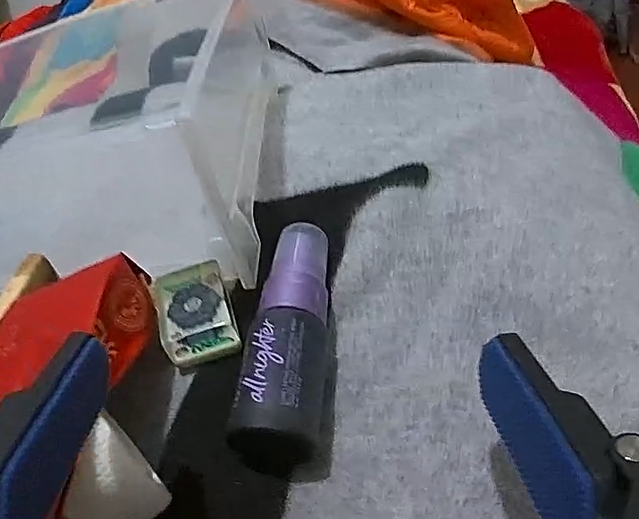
Which one is closer to the lens, the point at <255, 111> or the point at <546, 210>, in this image? -> The point at <546, 210> is nearer.
For this image, determine the depth of the point at <156, 375>. Use centimeters. -> Looks like 17.4 cm.
Please tell me the depth of the point at <205, 9> as seen from the camera. Use centimeters. -> Maybe 26.5 cm.
Is the point at <598, 18> farther from the camera than the point at <315, 385>, or is it the other way around? -> The point at <598, 18>.
